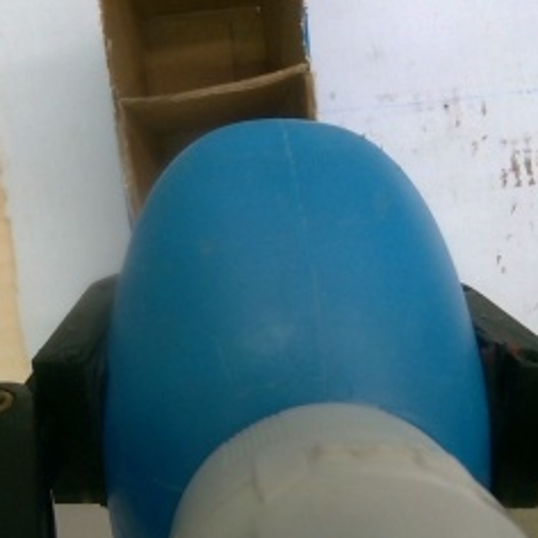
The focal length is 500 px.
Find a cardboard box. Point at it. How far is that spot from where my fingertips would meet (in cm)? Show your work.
Where the fingertips would meet: at (270, 307), depth: about 11.4 cm
Cardboard box: at (206, 55), depth: about 39.5 cm
Ahead = object depth - fingertip depth = 39.5 - 11.4 = 28.1 cm
Right of the fingertips: about -2.7 cm
Down from the fingertips: about -18.3 cm
Total distance = sqrt(ahead^2 + right^2 + down^2) = sqrt(28.1^2 + (-2.7)^2 + (-18.3)^2) = 33.6 cm
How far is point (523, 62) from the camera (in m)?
0.400
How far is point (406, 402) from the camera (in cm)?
6.9
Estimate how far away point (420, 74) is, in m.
0.401
